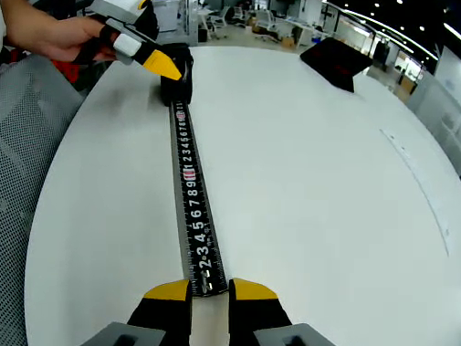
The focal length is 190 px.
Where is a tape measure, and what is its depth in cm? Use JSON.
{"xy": [204, 264], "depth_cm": 12.7}
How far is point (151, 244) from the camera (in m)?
0.142
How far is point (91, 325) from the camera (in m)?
0.096
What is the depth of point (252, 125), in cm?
23.9
